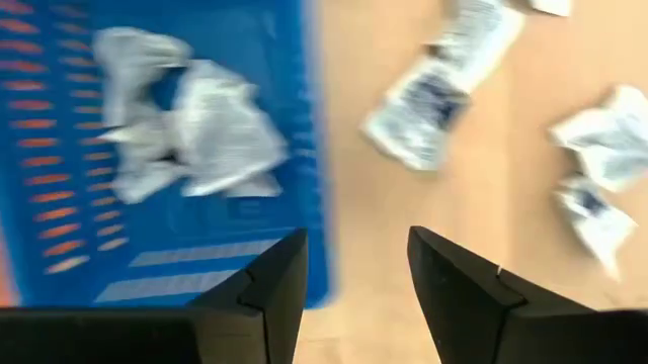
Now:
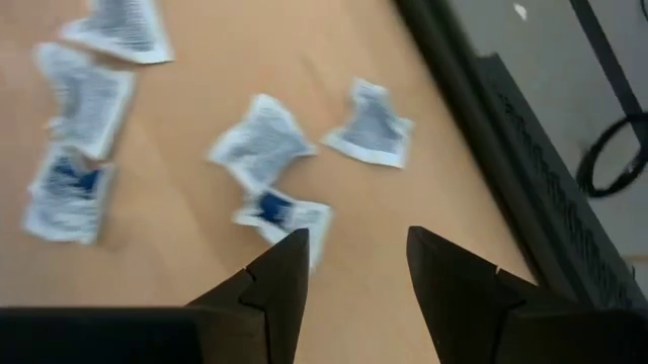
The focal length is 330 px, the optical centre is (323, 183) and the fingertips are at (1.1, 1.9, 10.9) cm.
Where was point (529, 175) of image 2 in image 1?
out of view
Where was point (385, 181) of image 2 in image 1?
out of view
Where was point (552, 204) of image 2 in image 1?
out of view
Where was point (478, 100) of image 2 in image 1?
out of view
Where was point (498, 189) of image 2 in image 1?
out of view
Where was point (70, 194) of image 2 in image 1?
[425, 116]
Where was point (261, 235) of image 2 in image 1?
[573, 222]
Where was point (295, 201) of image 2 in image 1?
[610, 206]
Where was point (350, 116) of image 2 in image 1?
out of view
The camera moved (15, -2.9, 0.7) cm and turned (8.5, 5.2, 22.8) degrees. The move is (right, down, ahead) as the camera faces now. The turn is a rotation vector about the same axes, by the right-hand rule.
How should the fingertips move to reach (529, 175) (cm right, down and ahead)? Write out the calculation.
Same point in image 1: out of view, so can't triangulate
Estimated depth ≈ 19.3 cm
Right of the camera = (x − centre x) × depth ÷ focal length = (529 − 323) × 19.3 ÷ 330 = 12.0 cm
Down from the camera = (y − centre y) × depth ÷ focal length = (175 − 183) × 19.3 ÷ 330 = -0.5 cm
From the fingertips = (right, down, depth) − fingertips = (12.0, -0.5, 19.3) − (1.1, 1.9, 10.9) = (10.9, -2.4, 8.4) cm
Would the fingertips close on that exact spot? no
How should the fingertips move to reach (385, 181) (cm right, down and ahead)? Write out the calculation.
Same point in image 1: out of view, so can't triangulate
Estimated depth ≈ 18.9 cm
Right of the camera = (x − centre x) × depth ÷ focal length = (385 − 323) × 18.9 ÷ 330 = 3.6 cm
Down from the camera = (y − centre y) × depth ÷ focal length = (181 − 183) × 18.9 ÷ 330 = -0.1 cm
From the fingertips = (right, down, depth) − fingertips = (3.6, -0.1, 18.9) − (1.1, 1.9, 10.9) = (2.5, -2.0, 8.0) cm
Would the fingertips close on that exact spot? no
